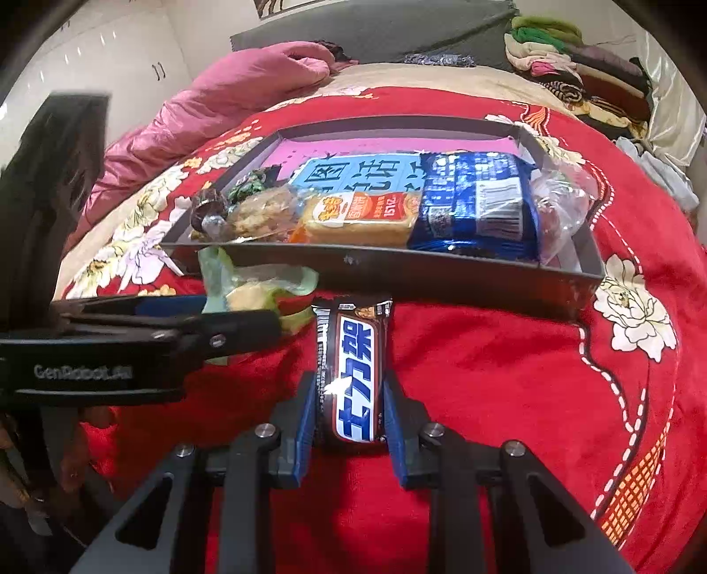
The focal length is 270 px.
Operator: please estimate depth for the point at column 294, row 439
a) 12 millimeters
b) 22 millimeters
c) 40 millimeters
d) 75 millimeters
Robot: d
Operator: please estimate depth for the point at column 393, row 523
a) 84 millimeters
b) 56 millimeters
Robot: a
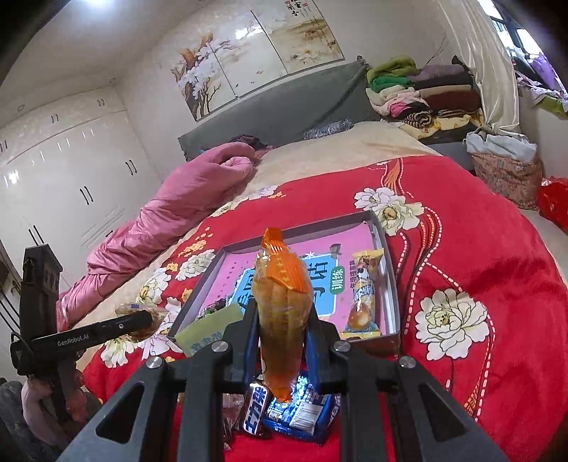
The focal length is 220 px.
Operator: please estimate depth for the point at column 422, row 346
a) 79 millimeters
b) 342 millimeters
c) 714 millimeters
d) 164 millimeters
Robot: d
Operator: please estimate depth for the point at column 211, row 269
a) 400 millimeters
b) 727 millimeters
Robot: a
